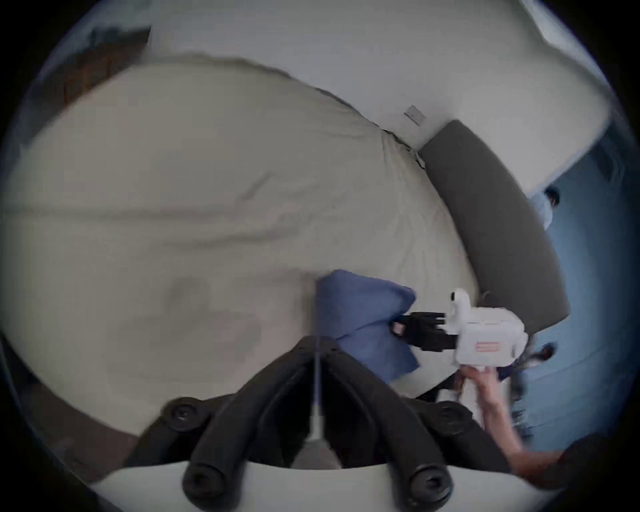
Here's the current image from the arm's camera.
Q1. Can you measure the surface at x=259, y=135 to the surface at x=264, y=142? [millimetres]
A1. approximately 29 mm

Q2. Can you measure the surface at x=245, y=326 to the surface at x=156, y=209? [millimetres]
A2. approximately 190 mm

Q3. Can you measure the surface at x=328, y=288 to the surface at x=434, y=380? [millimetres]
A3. approximately 357 mm

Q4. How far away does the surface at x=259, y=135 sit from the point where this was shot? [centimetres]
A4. approximately 35.0 cm

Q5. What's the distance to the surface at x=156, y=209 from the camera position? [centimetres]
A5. approximately 18.1 cm

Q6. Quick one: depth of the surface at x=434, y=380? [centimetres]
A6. approximately 32.5 cm

